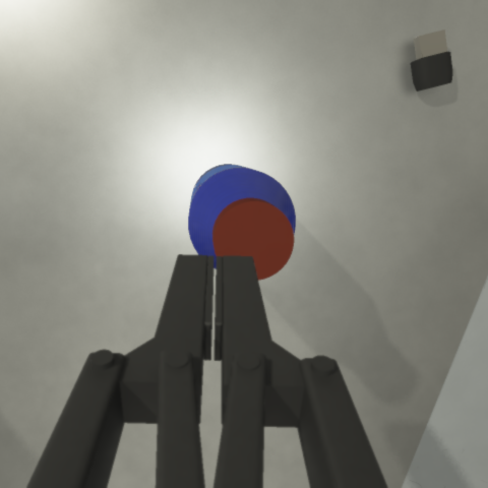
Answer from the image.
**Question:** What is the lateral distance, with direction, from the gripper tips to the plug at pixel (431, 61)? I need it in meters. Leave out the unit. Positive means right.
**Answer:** 0.133

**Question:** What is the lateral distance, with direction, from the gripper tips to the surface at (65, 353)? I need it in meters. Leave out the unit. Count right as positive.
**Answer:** -0.111

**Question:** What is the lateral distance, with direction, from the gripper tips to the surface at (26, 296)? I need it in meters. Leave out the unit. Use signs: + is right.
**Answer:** -0.135

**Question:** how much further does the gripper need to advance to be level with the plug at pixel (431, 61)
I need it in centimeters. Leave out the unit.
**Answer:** 18.2

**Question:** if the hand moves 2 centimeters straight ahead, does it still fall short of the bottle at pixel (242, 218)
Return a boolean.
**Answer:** True

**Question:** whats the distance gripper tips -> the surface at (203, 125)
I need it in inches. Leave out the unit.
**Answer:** 7.1

